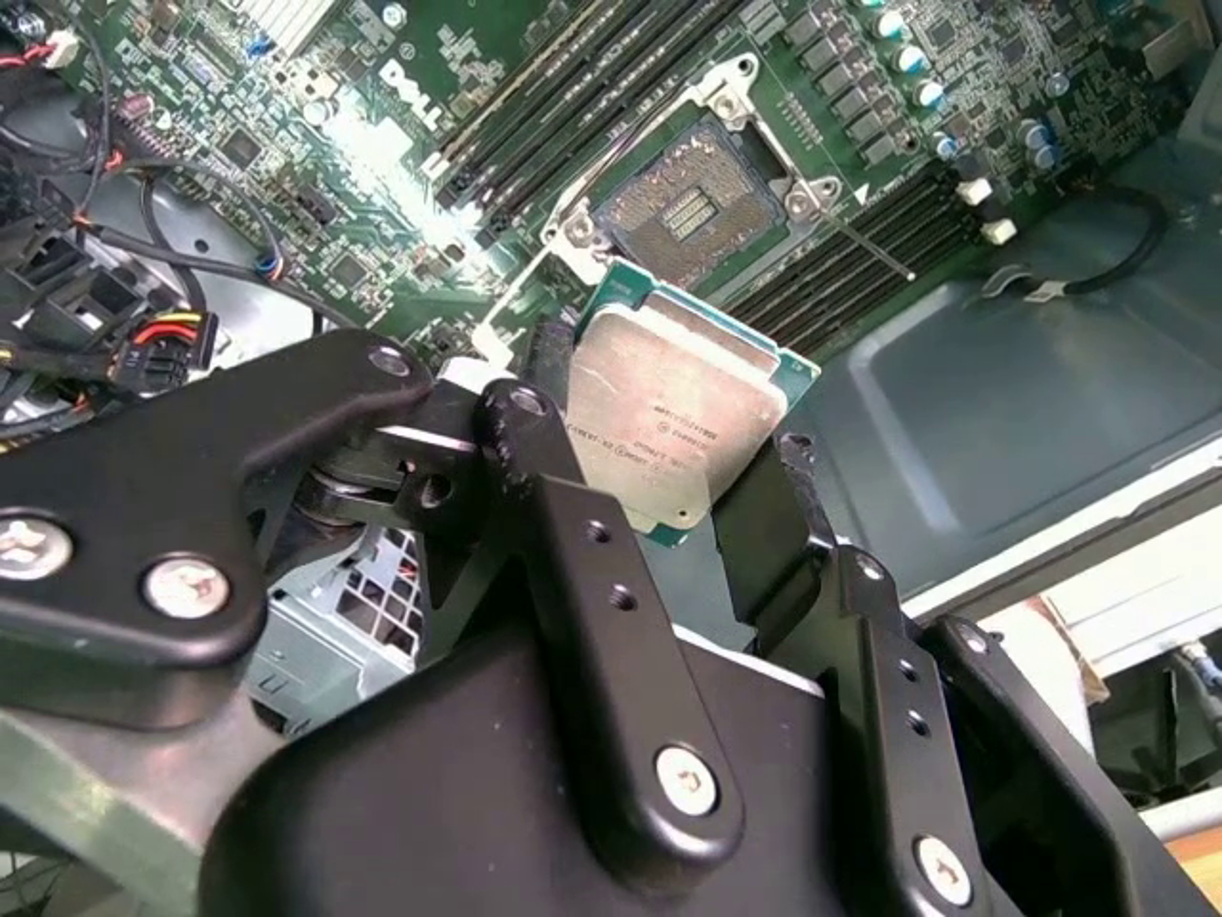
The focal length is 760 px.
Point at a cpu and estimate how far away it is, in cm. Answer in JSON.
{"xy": [673, 426], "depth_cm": 15.0}
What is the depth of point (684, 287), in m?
0.31
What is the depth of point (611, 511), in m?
0.09
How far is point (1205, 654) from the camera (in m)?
0.44
